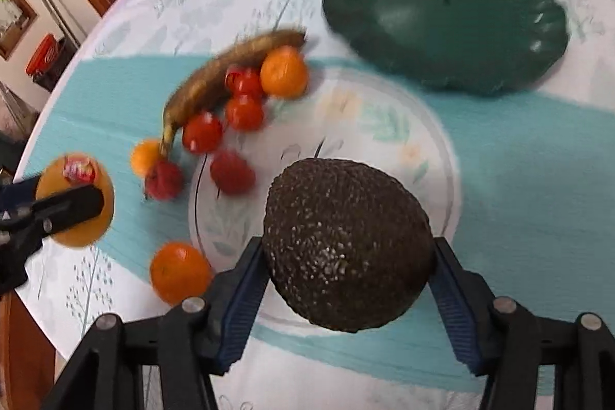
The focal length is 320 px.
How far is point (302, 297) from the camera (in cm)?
9.5
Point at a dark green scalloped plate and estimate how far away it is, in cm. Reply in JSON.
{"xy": [442, 15], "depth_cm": 26.6}
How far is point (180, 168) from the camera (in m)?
0.246
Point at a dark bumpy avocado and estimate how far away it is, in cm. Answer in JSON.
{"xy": [348, 239], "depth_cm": 9.4}
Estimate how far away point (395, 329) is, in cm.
17.2
